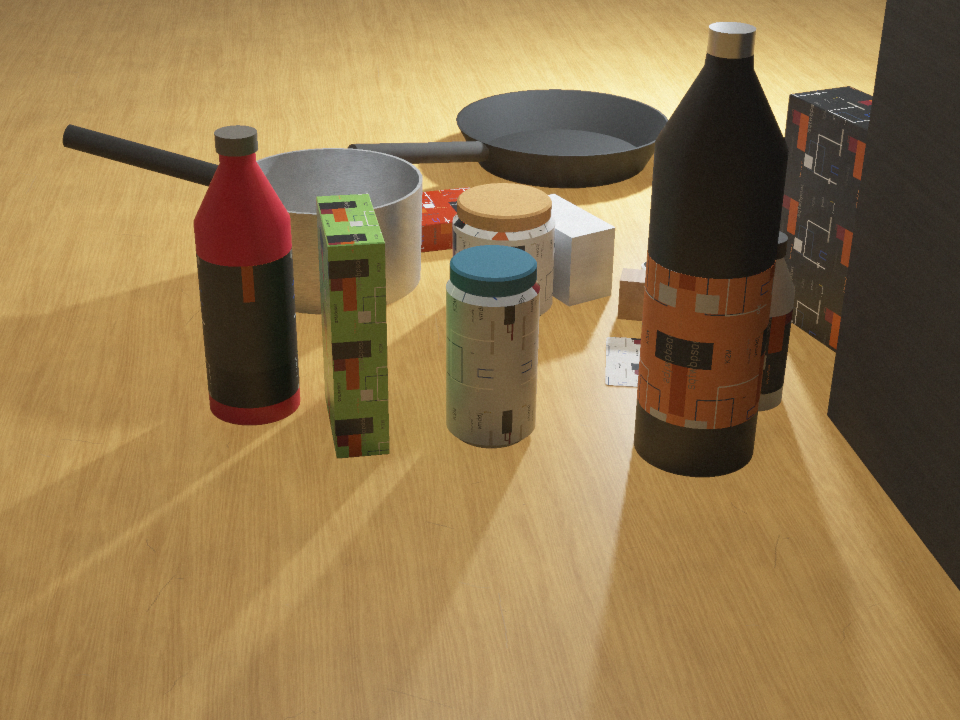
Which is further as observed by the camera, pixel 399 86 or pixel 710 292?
pixel 399 86

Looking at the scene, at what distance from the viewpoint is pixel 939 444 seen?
35.55 inches

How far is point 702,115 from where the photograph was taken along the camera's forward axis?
90.2 cm

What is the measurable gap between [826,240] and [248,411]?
0.491m

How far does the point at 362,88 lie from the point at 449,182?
0.366 metres

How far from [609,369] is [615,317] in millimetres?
100

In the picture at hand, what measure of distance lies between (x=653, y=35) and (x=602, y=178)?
65.4cm

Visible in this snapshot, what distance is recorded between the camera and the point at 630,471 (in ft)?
3.313

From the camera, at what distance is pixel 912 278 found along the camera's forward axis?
926 mm

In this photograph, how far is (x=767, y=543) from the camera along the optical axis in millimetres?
932

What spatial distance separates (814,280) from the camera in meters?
1.186

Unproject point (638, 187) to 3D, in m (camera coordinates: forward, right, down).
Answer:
(1.522, 0.171, -0.186)

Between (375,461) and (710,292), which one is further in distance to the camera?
(375,461)

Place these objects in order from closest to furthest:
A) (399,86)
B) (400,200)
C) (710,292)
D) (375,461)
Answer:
(710,292), (375,461), (400,200), (399,86)

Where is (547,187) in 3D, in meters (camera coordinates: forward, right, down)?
(1.518, 0.073, -0.186)

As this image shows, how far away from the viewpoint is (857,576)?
90.1 centimetres

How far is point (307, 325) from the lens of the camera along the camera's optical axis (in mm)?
1214
